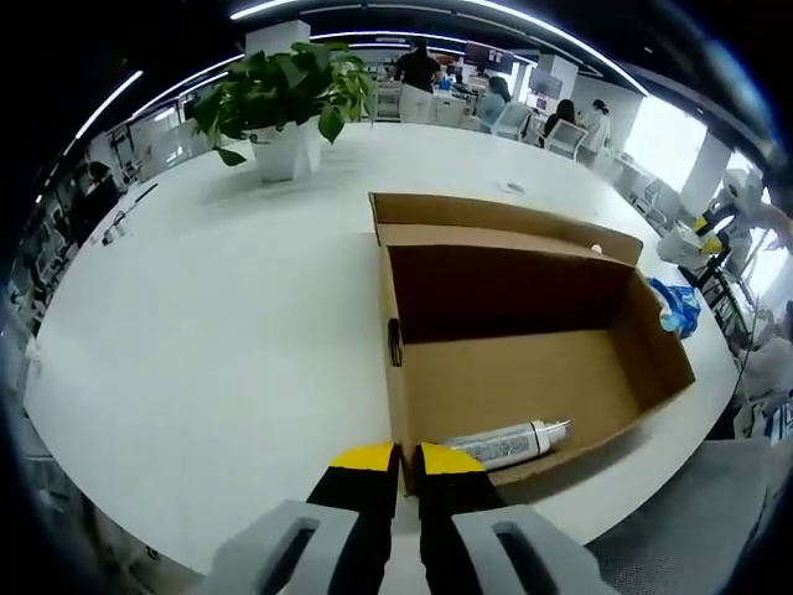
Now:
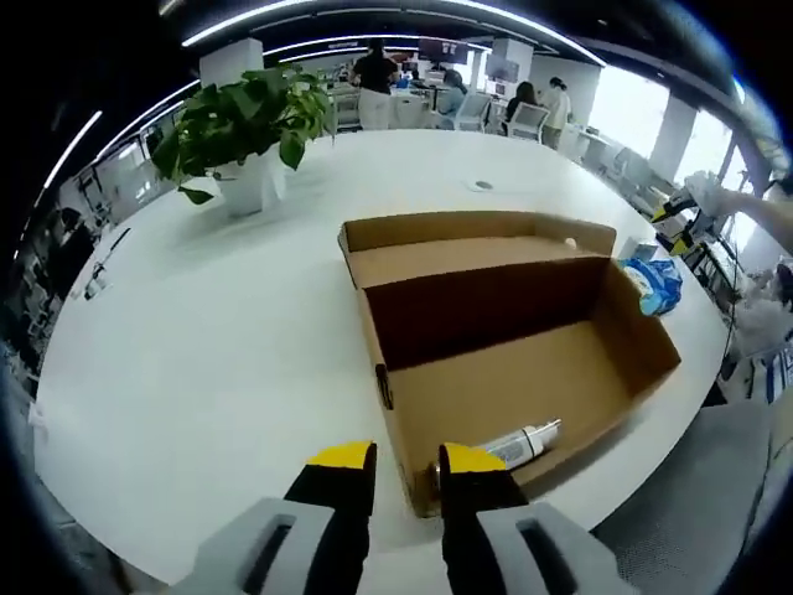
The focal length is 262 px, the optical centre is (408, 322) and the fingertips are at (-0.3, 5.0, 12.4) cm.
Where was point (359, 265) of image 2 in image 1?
[385, 234]
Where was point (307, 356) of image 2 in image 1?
[320, 322]
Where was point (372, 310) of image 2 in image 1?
[393, 269]
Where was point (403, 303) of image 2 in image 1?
[425, 271]
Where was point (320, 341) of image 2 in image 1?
[335, 308]
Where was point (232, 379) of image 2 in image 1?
[239, 336]
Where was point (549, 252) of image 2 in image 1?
[575, 251]
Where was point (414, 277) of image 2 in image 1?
[440, 244]
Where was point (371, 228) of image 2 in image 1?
[400, 203]
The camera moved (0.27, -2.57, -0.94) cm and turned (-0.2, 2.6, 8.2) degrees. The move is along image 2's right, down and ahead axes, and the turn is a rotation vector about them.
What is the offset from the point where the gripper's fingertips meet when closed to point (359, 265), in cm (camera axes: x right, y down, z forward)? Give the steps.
Same point in image 1: (385, 234)
Lens distortion: too large to triangulate
Depth: about 24.7 cm
Right of the camera = (x - centre x) * depth / focal length = (359 - 408) * 24.7 / 262 = -4.6 cm
Down from the camera = (y - centre y) * depth / focal length = (265 - 322) * 24.7 / 262 = -5.4 cm
Offset = (right, down, depth) - fingertips = (-4.6, -5.4, 24.7) - (-0.3, 5.0, 12.4) = (-4.3, -10.4, 12.3) cm
Between the fingers? no
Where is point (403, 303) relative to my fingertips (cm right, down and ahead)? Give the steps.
Same point in image 1: (425, 271)
Lens distortion: small
Without the rotation = (425, 271) rotated by (0.2, -2.6, -8.2) degrees = (406, 269)
Parallax in y = 269 - 303 = -34 px
Pixels from centre = 269 - 322 = -53 px
Depth = (focal length * move down - pixels from centre * move ahead) / parallax = (262 * (-2.57) - (-53) * (-0.94)) / (-34) = (-673.34 - 49.82) / (-34) = -723.16 / (-34) = 21.3 cm
Right of the camera = (x - centre x) * depth / focal length = (403 - 408) * 21.3 / 262 = -0.4 cm
Down from the camera = (y - centre y) * depth / focal length = (303 - 322) * 21.3 / 262 = -1.5 cm
Offset = (right, down, depth) - fingertips = (-0.4, -1.5, 21.3) - (-0.3, 5.0, 12.4) = (-0.1, -6.5, 8.9) cm
Between the fingers? no
